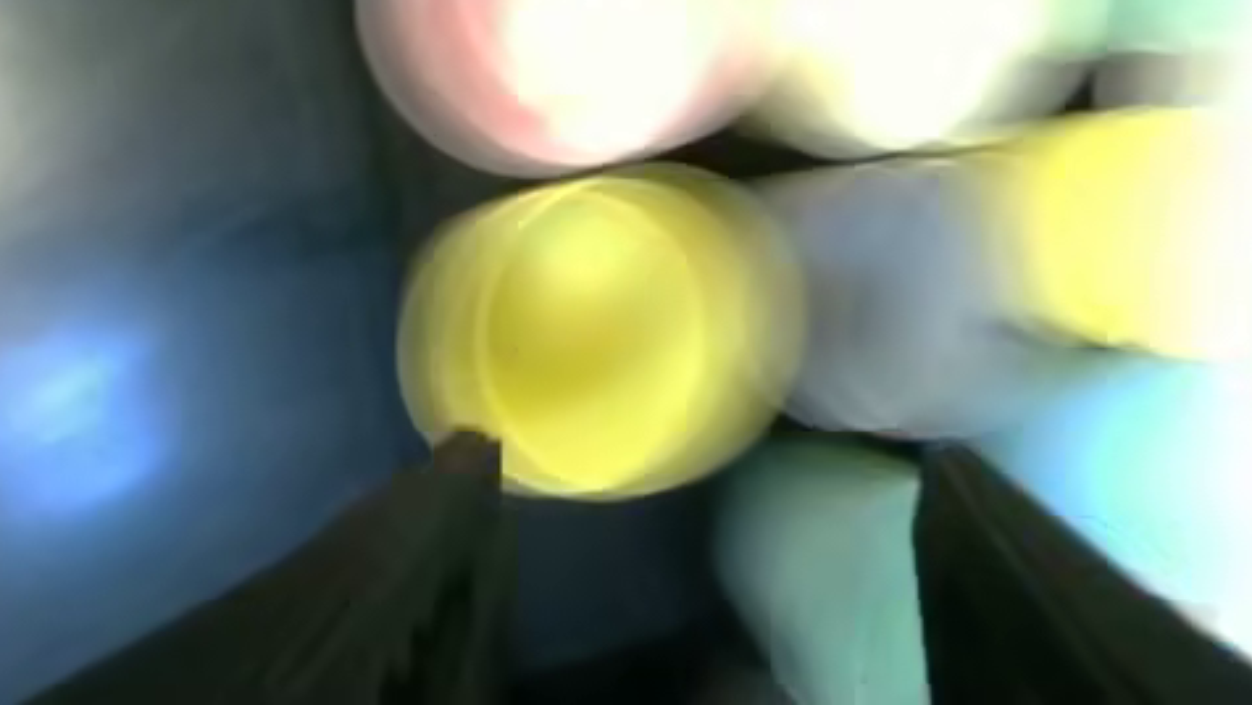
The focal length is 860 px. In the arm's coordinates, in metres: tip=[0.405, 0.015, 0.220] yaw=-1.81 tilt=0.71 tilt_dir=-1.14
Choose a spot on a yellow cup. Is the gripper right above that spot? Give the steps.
Yellow cup: at (595, 327)
Spot straight below the gripper: (358, 319)
Offset right in the picture: about 0.040 m
Offset up in the picture: about 0.008 m
Picture right, in the arm's axes = (cos(yaw), sin(yaw)) = (cos(-1.81), sin(-1.81)) = (-0.237, -0.972)
Picture up, in the arm's axes = (-sin(yaw), cos(yaw)) = (0.972, -0.237)
Move = offset right * picture right + offset up * picture up = 0.040 * (-0.237, -0.972) + 0.008 * (0.972, -0.237) = (-0.002, -0.041) m
New position = tip + move = (0.405, 0.015) + (-0.002, -0.041) = (0.403, -0.026) m
Length of the move = sqrt((-0.002)^2 + (-0.041)^2) = 0.041 m
Lined up (within 0.02 m)? 0.041 >= 0.02, so no
